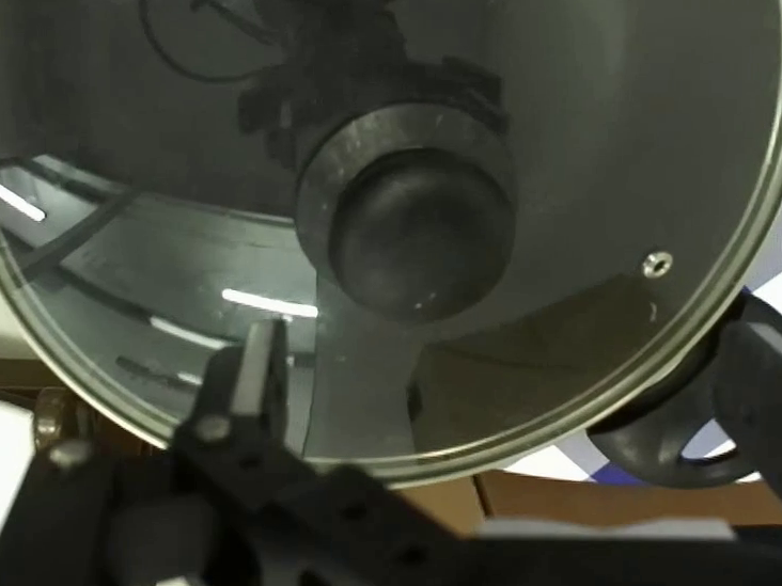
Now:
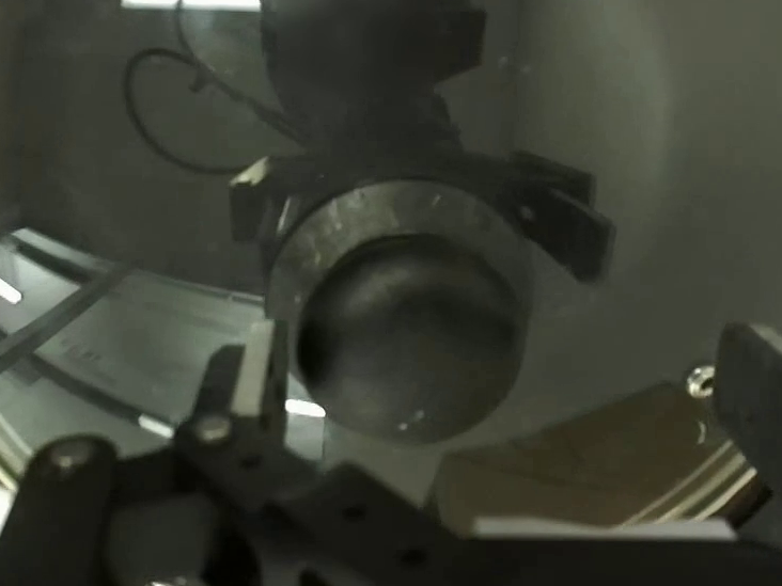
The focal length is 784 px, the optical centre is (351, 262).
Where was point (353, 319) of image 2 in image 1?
[375, 221]
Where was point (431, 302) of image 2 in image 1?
[435, 204]
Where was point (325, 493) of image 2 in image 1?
on the gripper
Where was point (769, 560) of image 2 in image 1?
on the gripper
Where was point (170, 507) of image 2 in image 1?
on the gripper
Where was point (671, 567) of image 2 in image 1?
on the gripper
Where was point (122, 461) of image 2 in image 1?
on the gripper
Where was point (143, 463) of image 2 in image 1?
on the gripper
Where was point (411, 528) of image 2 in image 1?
on the gripper
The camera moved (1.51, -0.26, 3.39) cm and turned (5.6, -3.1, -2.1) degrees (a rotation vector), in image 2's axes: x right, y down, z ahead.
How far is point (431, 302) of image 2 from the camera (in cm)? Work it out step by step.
Same point in image 1: (435, 204)
Lens distortion: small
Corrected for the turn = (435, 204) rotated by (-5.6, 3.1, 2.1) degrees = (479, 285)
Shift in x = 479 − 431 = 48 px
Pixels from centre = 479 − 351 = 128 px
Depth = (focal length × move right − pixels from centre × move ahead) / shift = (784 × 1.51 − 128 × 3.39) / 48 = (1183.84 − 433.92) / 48 = 749.92 / 48 = 15.6 cm
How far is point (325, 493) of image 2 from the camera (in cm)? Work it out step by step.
Same point in image 1: it moves with the camera, so can't triangulate
Depth ≈ 9.4 cm
